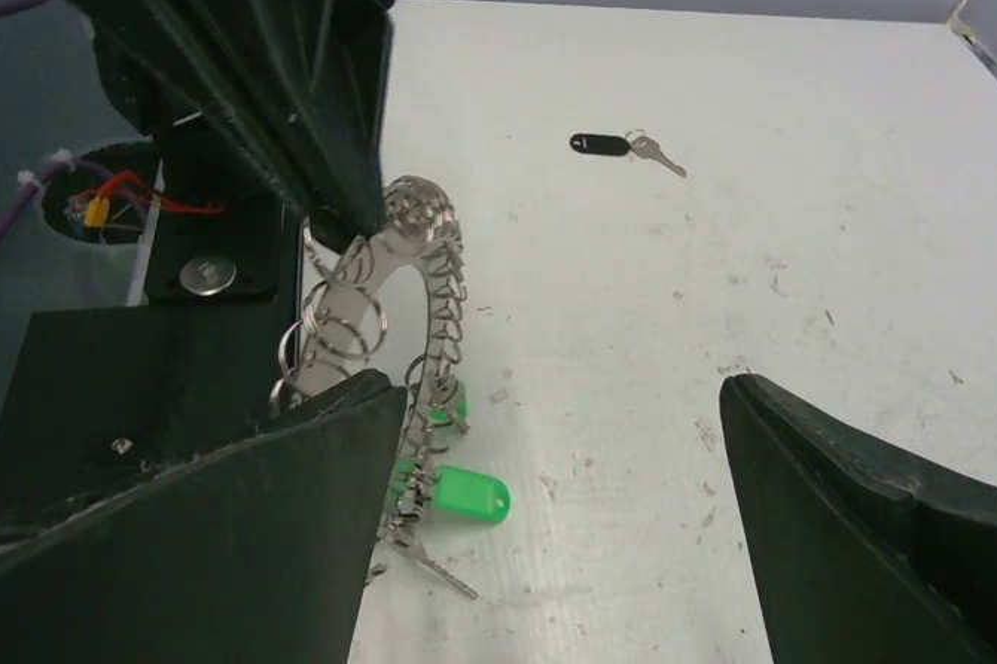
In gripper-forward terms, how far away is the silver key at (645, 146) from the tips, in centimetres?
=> I'd say 35.6cm.
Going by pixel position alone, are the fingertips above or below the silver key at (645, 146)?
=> The fingertips appear below the silver key at (645, 146) in the picture.
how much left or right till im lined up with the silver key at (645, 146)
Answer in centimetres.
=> 6.3cm right, roughly.
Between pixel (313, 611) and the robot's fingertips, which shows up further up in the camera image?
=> In the camera image, the robot's fingertips appear further up.
